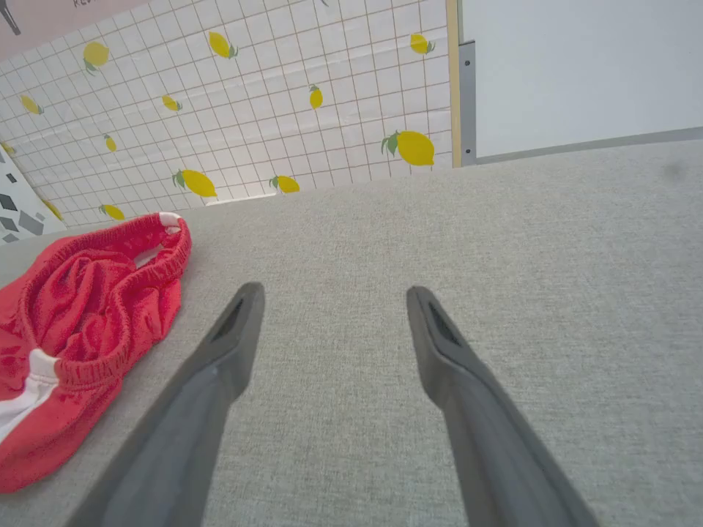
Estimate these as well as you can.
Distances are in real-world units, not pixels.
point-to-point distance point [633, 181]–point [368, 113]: 60.3 cm
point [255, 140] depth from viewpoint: 87.0 cm
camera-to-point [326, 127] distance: 83.2 cm
